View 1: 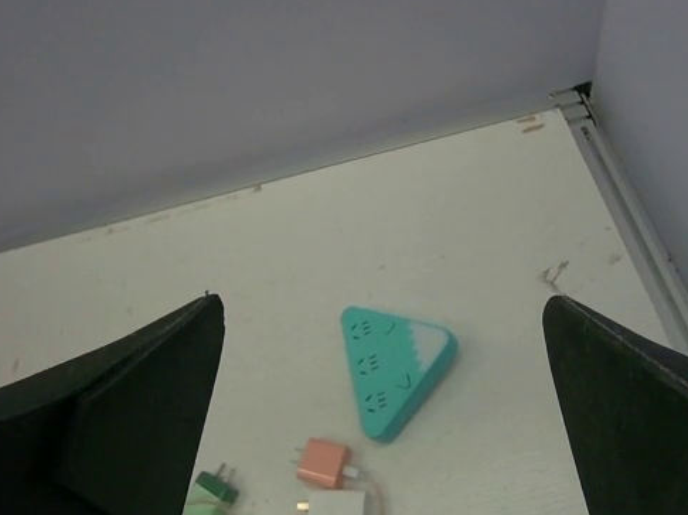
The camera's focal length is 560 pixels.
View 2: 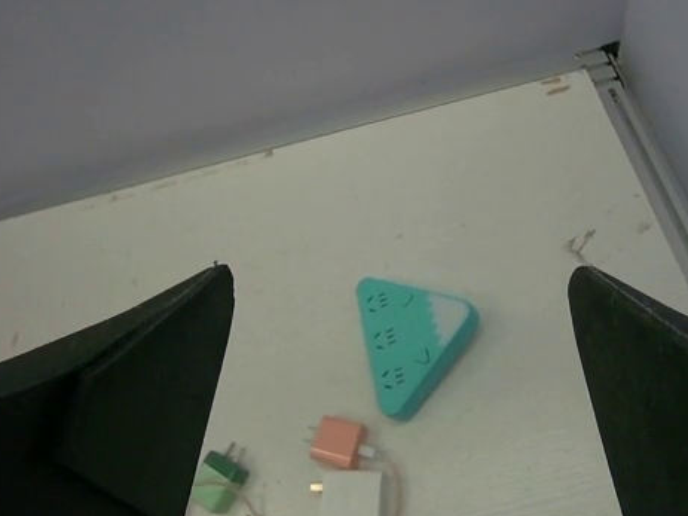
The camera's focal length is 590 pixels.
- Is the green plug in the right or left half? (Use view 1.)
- Left.
